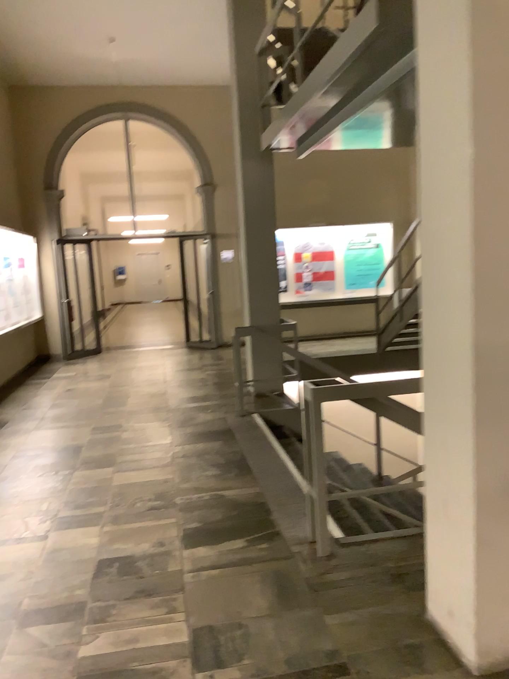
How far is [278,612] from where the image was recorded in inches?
97.7

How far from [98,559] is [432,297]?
2.21 meters

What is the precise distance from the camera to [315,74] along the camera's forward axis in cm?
376

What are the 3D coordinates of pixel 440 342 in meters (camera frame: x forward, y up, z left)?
(2.08, -0.04, -0.69)

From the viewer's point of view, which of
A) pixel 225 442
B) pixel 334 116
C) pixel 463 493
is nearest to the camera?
pixel 463 493

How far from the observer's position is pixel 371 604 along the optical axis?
2496 millimetres

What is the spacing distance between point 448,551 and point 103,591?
1.62 metres

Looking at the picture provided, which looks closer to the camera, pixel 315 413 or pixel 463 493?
pixel 463 493

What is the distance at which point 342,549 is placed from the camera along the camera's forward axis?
9.78ft

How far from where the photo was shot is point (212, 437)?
16.4 feet

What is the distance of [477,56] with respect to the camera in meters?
1.85

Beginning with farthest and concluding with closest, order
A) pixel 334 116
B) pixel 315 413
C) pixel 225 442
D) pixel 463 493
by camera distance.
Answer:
pixel 225 442
pixel 334 116
pixel 315 413
pixel 463 493

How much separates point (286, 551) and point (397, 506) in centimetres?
111

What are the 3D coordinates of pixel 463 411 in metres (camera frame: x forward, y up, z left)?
(2.08, -0.29, -0.78)

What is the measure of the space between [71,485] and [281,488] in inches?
60.2

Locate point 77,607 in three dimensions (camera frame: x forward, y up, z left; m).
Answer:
(2.59, -1.27, 0.81)

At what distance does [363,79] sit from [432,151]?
70.1 inches

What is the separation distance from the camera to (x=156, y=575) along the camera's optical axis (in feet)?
9.27

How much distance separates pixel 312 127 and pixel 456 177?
3040 millimetres

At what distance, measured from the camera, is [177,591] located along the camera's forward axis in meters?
2.68

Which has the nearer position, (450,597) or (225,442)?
(450,597)

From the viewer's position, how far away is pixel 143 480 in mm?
4102
